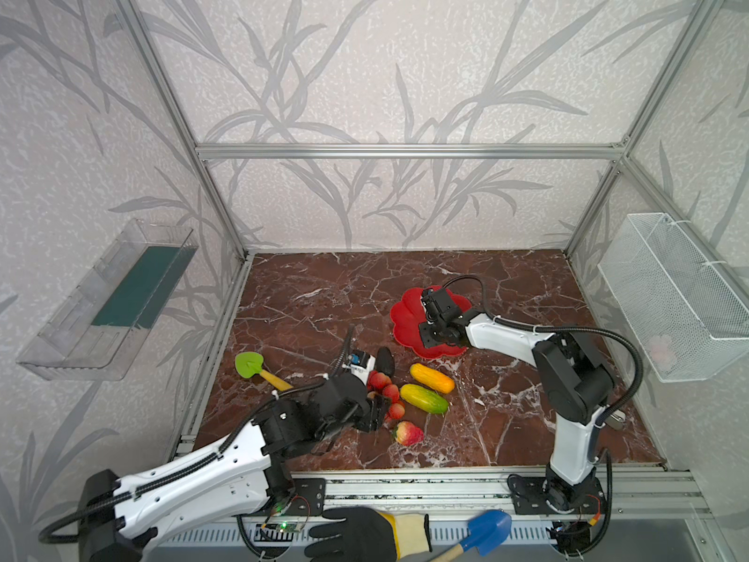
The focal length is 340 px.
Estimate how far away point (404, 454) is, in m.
0.82
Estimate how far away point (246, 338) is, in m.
1.01
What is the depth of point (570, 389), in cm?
50.5
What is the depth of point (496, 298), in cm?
111.1
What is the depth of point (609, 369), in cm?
53.0
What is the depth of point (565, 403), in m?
0.52
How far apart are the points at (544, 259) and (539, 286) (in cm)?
13.1
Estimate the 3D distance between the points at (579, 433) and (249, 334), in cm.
86.7
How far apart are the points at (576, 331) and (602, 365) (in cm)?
6.3
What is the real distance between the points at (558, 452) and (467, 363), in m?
0.36
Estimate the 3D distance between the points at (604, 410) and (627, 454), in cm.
41.3
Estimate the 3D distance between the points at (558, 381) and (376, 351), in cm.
54.5
